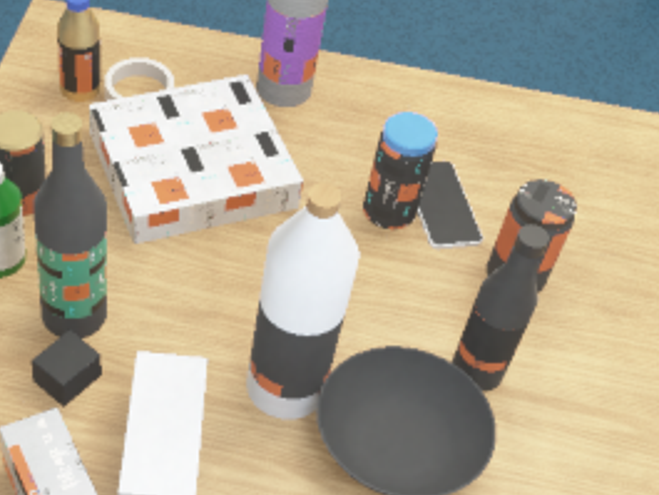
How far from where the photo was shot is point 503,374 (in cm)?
137.0

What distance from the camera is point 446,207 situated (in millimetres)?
1546

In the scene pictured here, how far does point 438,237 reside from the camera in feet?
4.96

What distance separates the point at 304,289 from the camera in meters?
1.15

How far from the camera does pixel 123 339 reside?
135.4 cm

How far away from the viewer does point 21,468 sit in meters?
1.14

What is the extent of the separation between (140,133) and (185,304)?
24.3 centimetres

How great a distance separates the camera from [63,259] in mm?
1237

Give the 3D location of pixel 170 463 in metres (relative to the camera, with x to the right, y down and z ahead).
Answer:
(-0.156, 0.213, 1.174)

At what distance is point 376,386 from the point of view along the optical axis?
1.34 meters

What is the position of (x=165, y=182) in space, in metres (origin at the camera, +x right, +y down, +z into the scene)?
(-0.198, -0.079, 1.451)

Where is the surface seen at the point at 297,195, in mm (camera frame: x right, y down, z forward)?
(-40, -64, 1501)

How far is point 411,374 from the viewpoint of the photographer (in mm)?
1344
